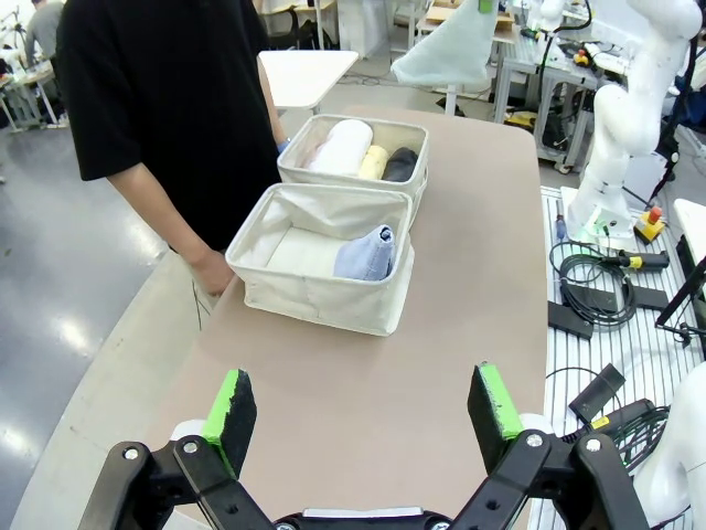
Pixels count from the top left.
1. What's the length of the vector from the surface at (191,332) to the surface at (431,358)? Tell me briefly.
1414 mm or so.
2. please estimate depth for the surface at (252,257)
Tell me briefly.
Somewhere near 740 mm.
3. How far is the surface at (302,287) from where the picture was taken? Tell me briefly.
I'd say 614 mm.
